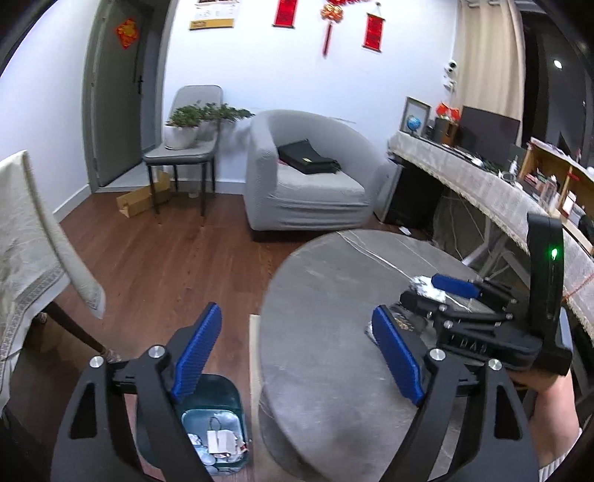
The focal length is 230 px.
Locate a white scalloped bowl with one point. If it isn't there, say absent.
absent
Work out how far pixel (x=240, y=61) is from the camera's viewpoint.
111 centimeters
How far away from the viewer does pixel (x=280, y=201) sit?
105 centimeters
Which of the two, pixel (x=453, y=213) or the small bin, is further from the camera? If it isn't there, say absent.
Pixel (x=453, y=213)
